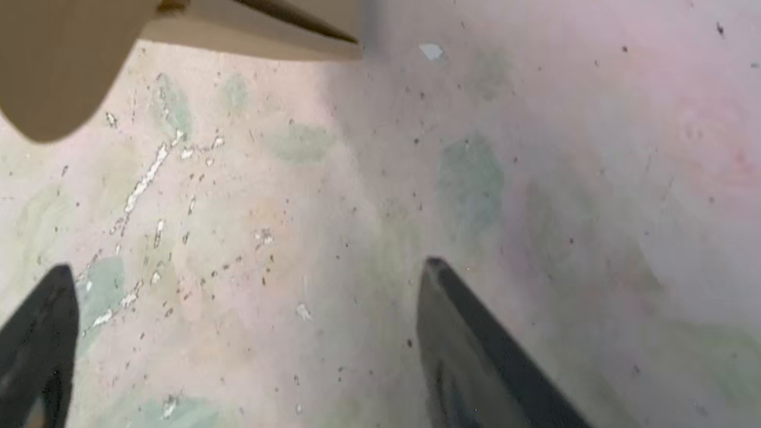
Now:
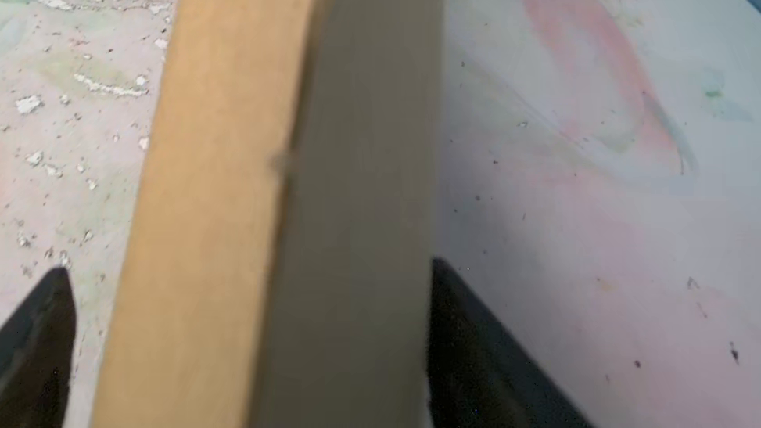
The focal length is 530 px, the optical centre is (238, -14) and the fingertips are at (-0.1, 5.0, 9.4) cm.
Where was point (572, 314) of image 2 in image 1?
[561, 20]
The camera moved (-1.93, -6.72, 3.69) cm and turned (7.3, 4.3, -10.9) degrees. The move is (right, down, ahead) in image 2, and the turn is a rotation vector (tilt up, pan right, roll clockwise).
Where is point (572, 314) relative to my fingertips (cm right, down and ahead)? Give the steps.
Same point in image 1: (561, 20)
Lens distortion: small, but non-square pixels can throw off triangulation
Estimated depth ≈ 26.9 cm
Right of the camera ≈ 16.9 cm
Down from the camera ≈ 15.5 cm
From the fingertips = (right, down, depth) − fingertips = (16.9, 15.5, 26.9) − (-0.1, 5.0, 9.4) = (17.0, 10.5, 17.5) cm
Between the fingers? no
